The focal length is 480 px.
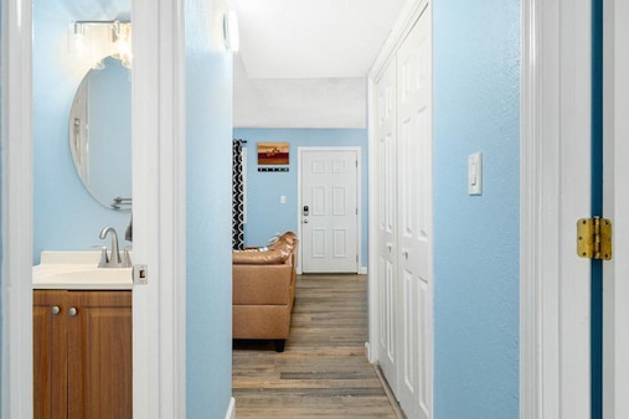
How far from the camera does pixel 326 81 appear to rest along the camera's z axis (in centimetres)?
469

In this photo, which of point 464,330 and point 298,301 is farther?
point 298,301

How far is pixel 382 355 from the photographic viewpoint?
3294 millimetres

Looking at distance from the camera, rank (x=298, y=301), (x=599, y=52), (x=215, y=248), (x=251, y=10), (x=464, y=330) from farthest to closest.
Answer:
1. (x=298, y=301)
2. (x=251, y=10)
3. (x=215, y=248)
4. (x=464, y=330)
5. (x=599, y=52)

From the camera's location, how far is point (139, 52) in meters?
1.38

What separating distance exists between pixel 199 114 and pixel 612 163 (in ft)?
4.27

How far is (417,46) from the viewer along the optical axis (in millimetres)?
2405

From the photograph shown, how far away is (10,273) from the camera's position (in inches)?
22.8

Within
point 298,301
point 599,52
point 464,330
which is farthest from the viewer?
point 298,301

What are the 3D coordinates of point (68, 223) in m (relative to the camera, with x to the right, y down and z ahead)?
(-1.23, 0.07, 2.40)

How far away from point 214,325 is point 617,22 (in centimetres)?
172

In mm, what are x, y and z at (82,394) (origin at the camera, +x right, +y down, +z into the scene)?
(-856, 684, 1737)

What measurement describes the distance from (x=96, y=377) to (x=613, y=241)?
5.56 ft

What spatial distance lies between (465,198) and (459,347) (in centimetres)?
48

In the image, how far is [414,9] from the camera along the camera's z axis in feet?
7.87

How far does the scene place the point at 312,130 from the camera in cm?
809

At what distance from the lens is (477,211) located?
1.41 m

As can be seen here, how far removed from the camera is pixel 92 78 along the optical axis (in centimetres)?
245

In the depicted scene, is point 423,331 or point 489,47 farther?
point 423,331

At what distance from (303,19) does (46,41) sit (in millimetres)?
1361

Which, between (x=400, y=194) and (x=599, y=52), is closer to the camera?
(x=599, y=52)

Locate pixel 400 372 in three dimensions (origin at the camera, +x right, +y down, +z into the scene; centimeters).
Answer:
(49, 93, 270)

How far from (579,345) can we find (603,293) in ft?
0.39
